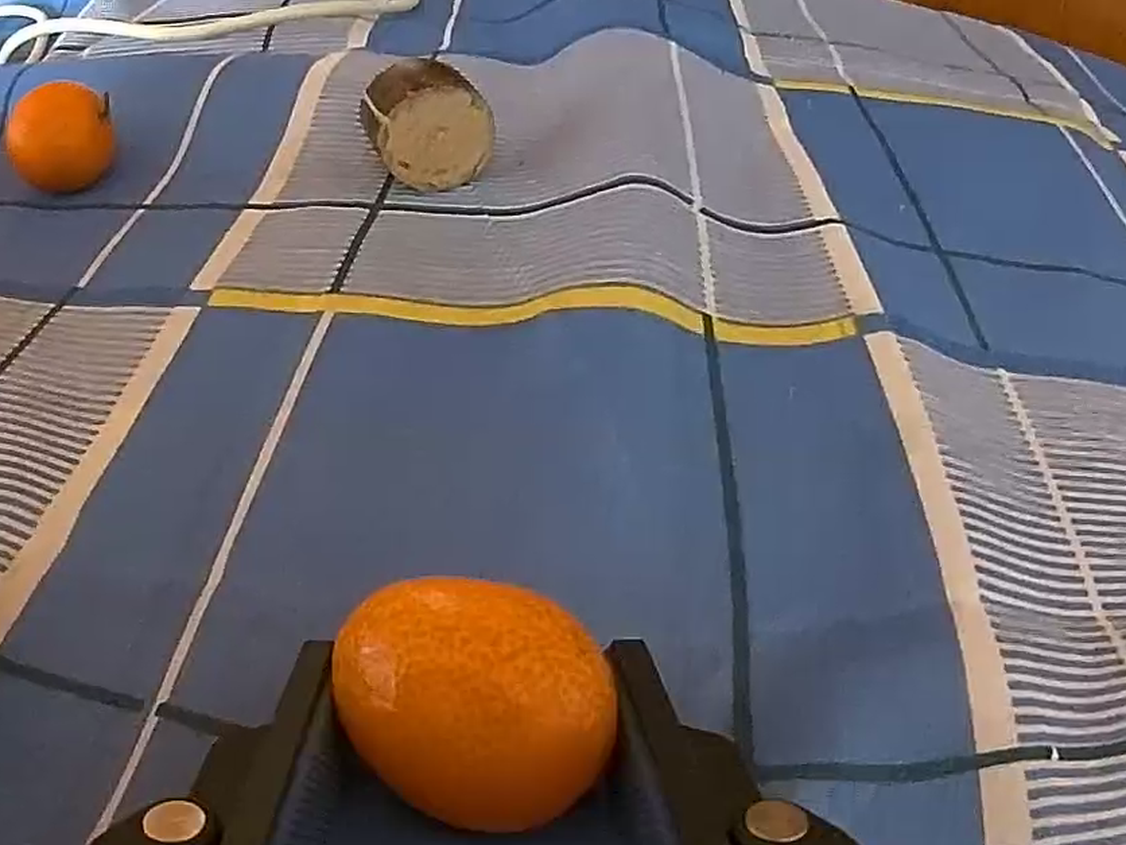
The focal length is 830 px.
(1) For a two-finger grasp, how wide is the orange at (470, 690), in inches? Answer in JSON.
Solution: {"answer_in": 1.4}
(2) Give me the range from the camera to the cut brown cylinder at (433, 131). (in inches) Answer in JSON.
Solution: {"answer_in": 8.7}
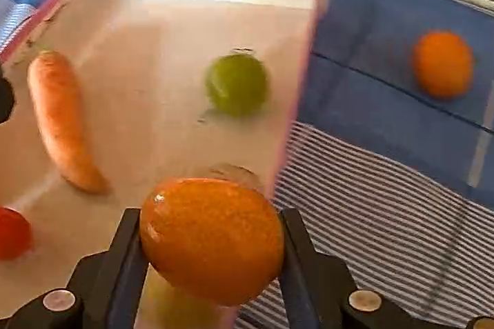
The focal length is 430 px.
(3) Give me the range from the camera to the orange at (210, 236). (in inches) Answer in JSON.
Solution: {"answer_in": 3.8}
